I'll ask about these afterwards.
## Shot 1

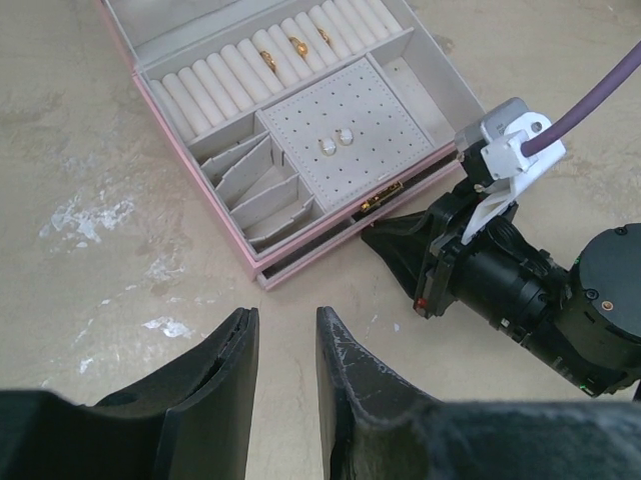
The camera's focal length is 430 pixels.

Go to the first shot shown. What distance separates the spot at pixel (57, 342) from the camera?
about 0.335 metres

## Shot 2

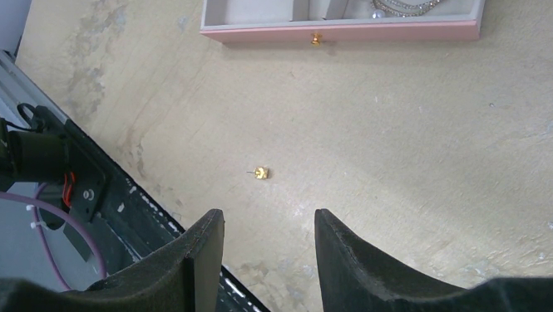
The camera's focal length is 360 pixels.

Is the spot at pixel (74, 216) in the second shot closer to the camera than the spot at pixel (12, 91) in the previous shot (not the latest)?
nope

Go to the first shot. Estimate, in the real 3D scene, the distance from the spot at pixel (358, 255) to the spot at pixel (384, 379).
about 0.312 metres

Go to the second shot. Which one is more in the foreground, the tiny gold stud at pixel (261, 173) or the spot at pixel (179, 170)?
the tiny gold stud at pixel (261, 173)

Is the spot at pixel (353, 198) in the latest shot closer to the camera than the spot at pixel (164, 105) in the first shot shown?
yep

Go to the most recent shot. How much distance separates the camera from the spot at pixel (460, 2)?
about 0.239 metres

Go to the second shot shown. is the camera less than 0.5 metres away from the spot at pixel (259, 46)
yep

